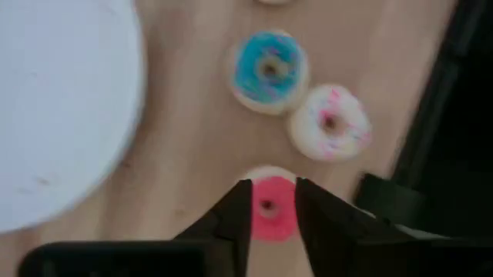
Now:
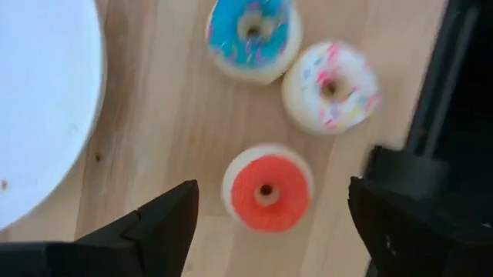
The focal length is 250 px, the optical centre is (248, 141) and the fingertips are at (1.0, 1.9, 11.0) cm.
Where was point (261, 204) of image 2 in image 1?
[264, 217]
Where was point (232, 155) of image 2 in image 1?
[240, 171]
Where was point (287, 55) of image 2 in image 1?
[296, 93]
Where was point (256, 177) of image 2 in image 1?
[261, 194]
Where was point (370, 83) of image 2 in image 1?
[364, 124]
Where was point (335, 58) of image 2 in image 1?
[336, 102]
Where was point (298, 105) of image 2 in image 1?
[302, 136]
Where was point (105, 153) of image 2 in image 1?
[133, 161]
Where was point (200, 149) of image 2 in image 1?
[214, 164]
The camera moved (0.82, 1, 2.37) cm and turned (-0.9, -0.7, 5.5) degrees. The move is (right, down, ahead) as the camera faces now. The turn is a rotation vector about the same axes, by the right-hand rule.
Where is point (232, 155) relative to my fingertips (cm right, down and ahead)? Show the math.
In image 1: (240, 171)
Lens distortion: small
Without the rotation = (240, 171) rotated by (0.9, 0.7, -5.5) degrees = (246, 168)
Disparity in x = 246 − 232 = 14 px
Pixels from centre = 246 − 248 = -2 px
Depth = (focal length × move right − pixels from centre × move ahead) / disparity = (250 × 0.82 − (-2) × 2.37) / 14 = (205 − (-4.74)) / 14 = 209.74 / 14 = 15.0 cm
Right of the camera = (x − centre x) × depth / focal length = (232 − 248) × 15.0 / 250 = -1.0 cm
Down from the camera = (y − centre y) × depth / focal length = (155 − 141) × 15.0 / 250 = 0.8 cm
Offset = (right, down, depth) − fingertips = (-1.0, 0.8, 15.0) − (1.0, 1.9, 11.0) = (-2.0, -1.1, 4.0) cm
Would the fingertips close on that exact spot? no
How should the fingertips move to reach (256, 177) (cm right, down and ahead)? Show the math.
In image 1: (261, 194)
Lens distortion: small
Without the rotation = (261, 194) rotated by (0.9, 0.7, -5.5) degrees = (269, 188)
Disparity in x = 269 − 256 = 13 px
Pixels from centre = 269 − 248 = 21 px
Depth = (focal length × move right − pixels from centre × move ahead) / disparity = (250 × 0.82 − 21 × 2.37) / 13 = (205 − 49.77) / 13 = 155.23 / 13 = 11.9 cm
Right of the camera = (x − centre x) × depth / focal length = (256 − 248) × 11.9 / 250 = 0.4 cm
Down from the camera = (y − centre y) × depth / focal length = (177 − 141) × 11.9 / 250 = 1.7 cm
Offset = (right, down, depth) − fingertips = (0.4, 1.7, 11.9) − (1.0, 1.9, 11.0) = (-0.6, -0.2, 0.9) cm
Would the fingertips close on that exact spot? maybe
